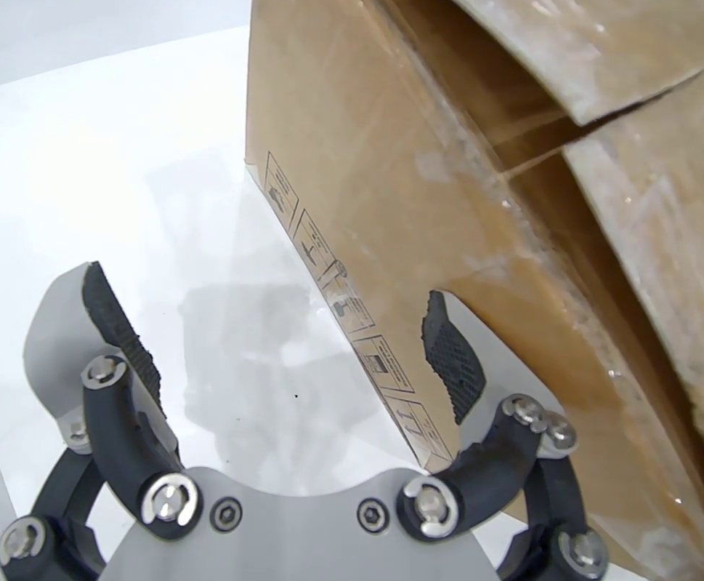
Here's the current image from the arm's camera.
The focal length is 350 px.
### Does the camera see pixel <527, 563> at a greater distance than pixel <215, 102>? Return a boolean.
false

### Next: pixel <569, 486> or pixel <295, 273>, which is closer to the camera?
pixel <569, 486>

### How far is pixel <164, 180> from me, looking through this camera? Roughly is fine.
21 cm

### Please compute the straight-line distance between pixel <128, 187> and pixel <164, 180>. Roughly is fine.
2 cm

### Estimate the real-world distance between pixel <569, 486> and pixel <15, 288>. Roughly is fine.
26 cm

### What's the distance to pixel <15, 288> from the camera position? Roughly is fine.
17 cm

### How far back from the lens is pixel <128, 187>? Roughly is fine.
20 cm

